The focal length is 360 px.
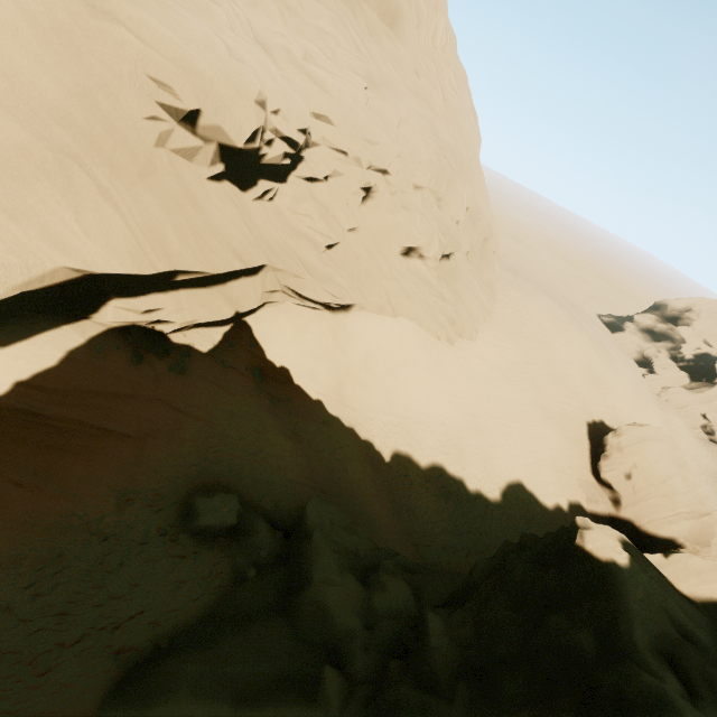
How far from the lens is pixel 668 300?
74.7m

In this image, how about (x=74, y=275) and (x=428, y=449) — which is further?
(x=428, y=449)

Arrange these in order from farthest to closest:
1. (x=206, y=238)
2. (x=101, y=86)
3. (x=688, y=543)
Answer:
1. (x=688, y=543)
2. (x=206, y=238)
3. (x=101, y=86)

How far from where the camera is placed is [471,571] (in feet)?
33.7

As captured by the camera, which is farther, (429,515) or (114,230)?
(429,515)

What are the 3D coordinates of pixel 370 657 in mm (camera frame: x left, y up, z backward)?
(-299, -7580, -9102)

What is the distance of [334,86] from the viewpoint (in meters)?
17.2

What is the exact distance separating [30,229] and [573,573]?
51.0 ft

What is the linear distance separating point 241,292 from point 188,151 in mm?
5740

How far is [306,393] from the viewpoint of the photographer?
19469 millimetres

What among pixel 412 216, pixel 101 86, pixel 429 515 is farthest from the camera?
pixel 412 216

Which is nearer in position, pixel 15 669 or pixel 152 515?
pixel 15 669

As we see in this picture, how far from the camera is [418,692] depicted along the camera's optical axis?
313 inches

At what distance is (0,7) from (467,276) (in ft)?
102

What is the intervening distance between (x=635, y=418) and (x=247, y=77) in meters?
47.4

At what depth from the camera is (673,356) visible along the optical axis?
66062mm

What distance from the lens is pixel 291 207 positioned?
18.1 metres

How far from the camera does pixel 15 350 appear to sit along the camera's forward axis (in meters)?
10.3

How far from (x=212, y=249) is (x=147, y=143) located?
3746 millimetres

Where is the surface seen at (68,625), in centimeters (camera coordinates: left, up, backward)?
(692, -638, -856)

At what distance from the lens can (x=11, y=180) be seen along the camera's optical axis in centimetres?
837

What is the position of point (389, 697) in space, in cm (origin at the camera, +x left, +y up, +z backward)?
(-69, -758, -802)

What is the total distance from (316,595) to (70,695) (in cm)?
559
